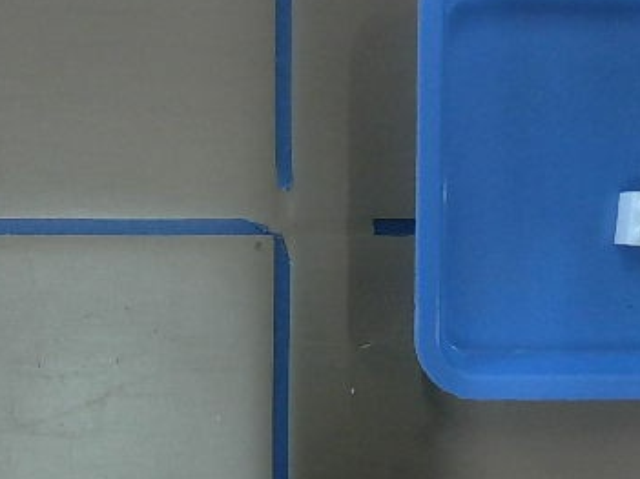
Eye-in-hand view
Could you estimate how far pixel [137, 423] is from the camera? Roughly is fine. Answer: Pixel [137, 423] appears at a camera distance of 0.51m.
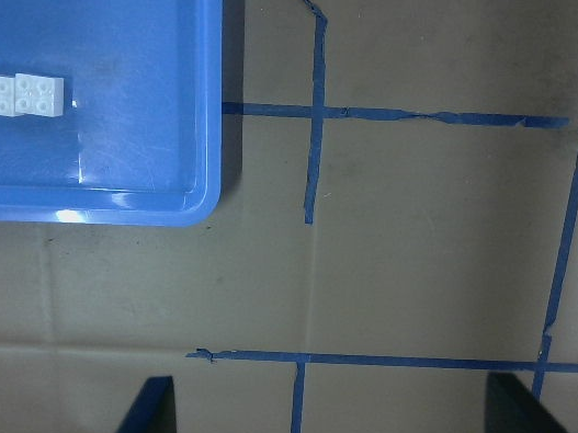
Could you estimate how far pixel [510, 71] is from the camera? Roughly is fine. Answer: Pixel [510, 71] appears at a camera distance of 0.43m.
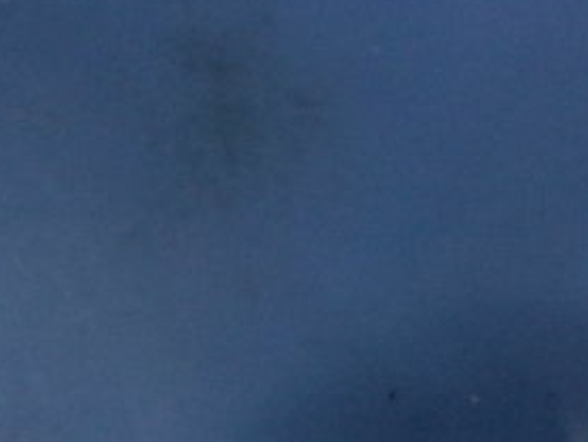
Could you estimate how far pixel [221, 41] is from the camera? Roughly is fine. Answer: Pixel [221, 41] appears at a camera distance of 0.17m.
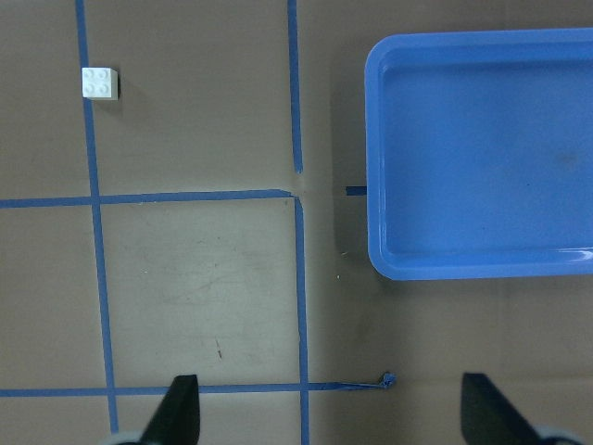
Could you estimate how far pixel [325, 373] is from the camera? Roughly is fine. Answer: Pixel [325, 373] appears at a camera distance of 0.53m.
